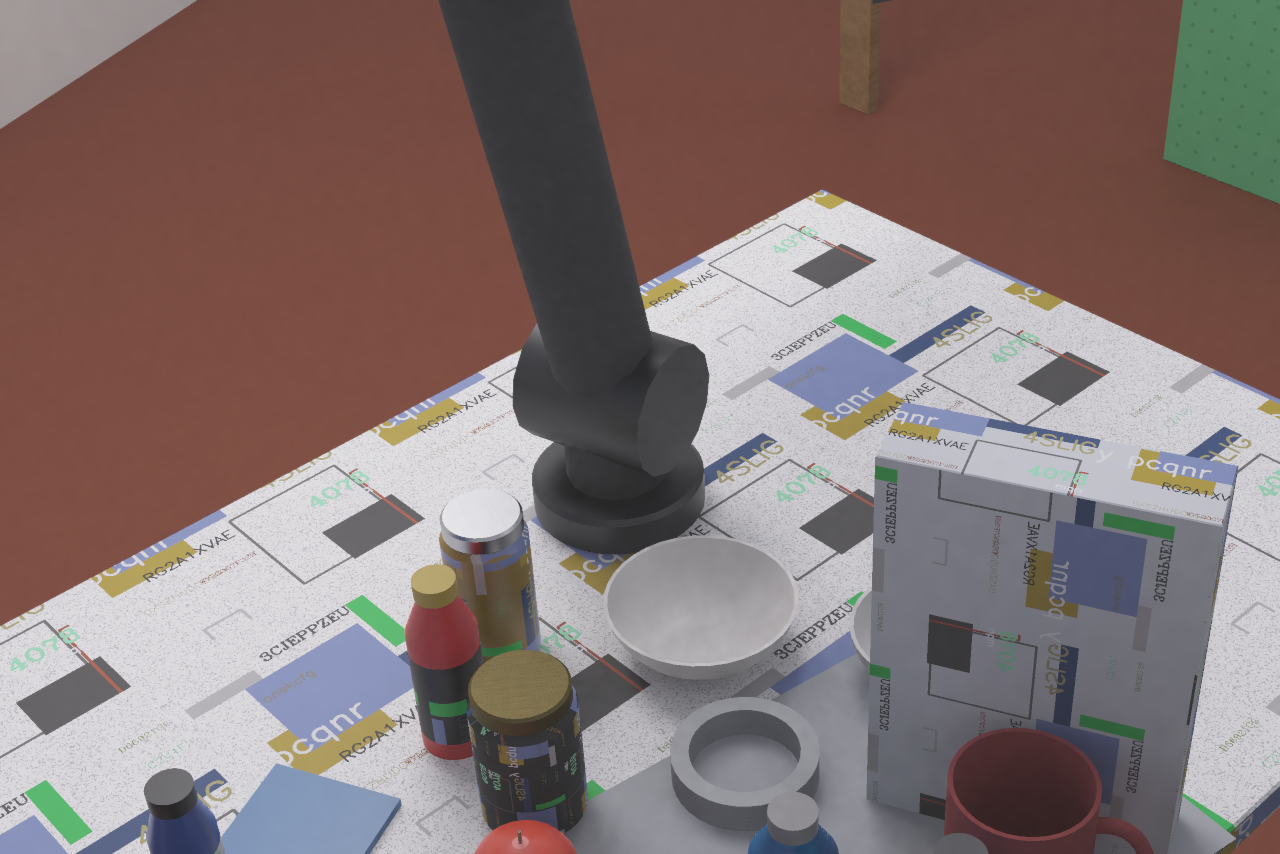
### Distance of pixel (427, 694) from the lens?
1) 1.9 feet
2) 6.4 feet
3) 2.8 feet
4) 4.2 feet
4)

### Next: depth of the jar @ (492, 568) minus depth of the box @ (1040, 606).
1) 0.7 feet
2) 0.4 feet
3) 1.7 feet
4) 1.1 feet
1)

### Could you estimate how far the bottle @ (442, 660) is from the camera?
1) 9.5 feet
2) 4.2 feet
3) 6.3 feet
2)

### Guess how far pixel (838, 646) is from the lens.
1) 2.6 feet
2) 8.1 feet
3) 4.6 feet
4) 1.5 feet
3)

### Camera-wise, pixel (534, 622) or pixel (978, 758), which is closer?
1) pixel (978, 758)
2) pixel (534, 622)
1)

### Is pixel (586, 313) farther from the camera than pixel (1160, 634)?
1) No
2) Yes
2)

